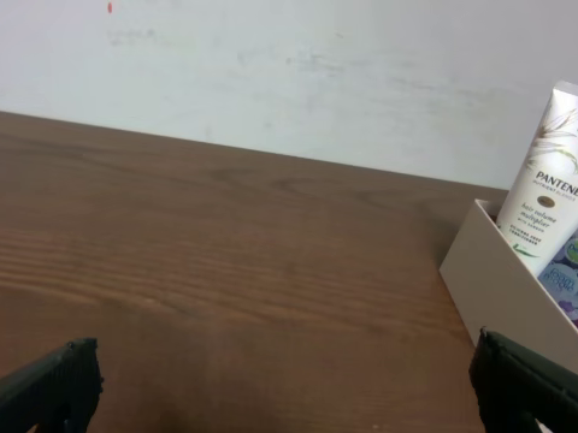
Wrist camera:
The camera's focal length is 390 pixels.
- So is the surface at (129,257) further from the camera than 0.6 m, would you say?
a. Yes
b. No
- b. No
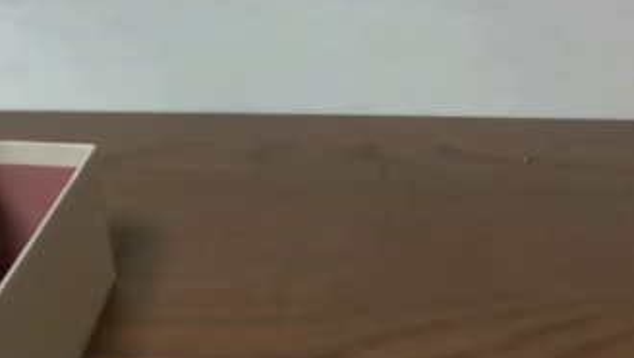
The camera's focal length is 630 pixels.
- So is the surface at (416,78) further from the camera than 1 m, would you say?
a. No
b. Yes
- a. No
